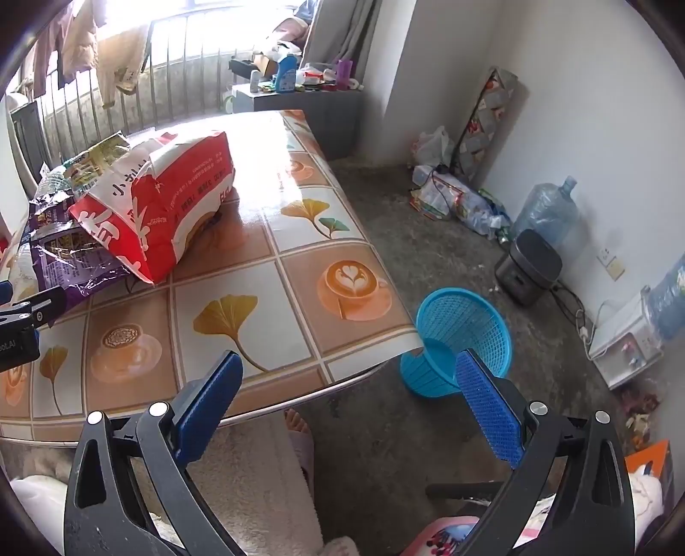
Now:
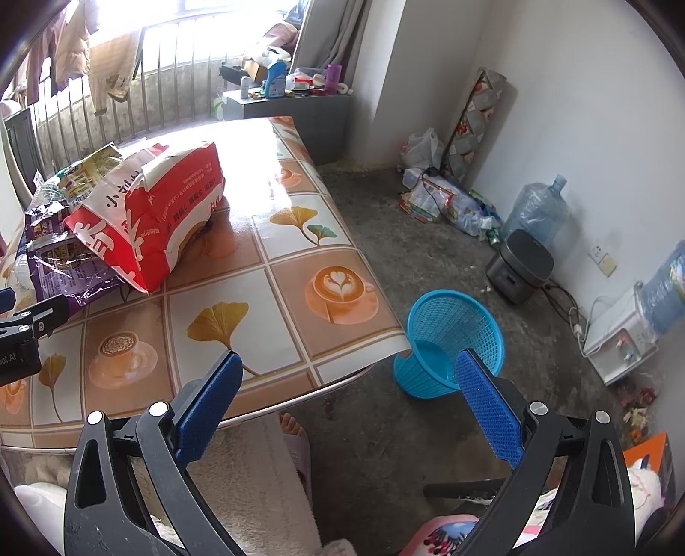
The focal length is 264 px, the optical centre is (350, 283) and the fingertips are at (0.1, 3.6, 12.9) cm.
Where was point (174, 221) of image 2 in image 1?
[182, 211]
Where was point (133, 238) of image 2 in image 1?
[139, 227]
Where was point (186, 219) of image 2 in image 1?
[194, 208]
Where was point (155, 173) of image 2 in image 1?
[163, 160]
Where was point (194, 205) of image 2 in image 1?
[203, 195]
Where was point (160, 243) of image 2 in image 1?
[167, 233]
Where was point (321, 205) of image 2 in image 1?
[333, 199]
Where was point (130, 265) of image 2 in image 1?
[135, 255]
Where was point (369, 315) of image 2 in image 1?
[382, 312]
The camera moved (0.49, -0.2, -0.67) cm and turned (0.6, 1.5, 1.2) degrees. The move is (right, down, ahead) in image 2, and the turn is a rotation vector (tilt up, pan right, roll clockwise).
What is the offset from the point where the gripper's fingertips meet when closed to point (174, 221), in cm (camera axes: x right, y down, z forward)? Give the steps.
Match in image 1: (182, 211)
Lens distortion: too large to triangulate
Depth by eye ≈ 18.0 cm
Right of the camera ≈ -14.6 cm
Down from the camera ≈ -5.1 cm
From the fingertips = (right, down, depth) − fingertips = (-14.6, -5.1, 18.0) − (0.1, 3.6, 12.9) = (-14.7, -8.7, 5.1) cm
Between the fingers? no
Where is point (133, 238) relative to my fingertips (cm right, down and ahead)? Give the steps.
Match in image 1: (139, 227)
Lens distortion: too large to triangulate
Depth by eye ≈ 14.9 cm
Right of the camera ≈ -16.5 cm
Down from the camera ≈ -3.4 cm
From the fingertips = (right, down, depth) − fingertips = (-16.5, -3.4, 14.9) − (0.1, 3.6, 12.9) = (-16.6, -7.0, 2.0) cm
Between the fingers? no
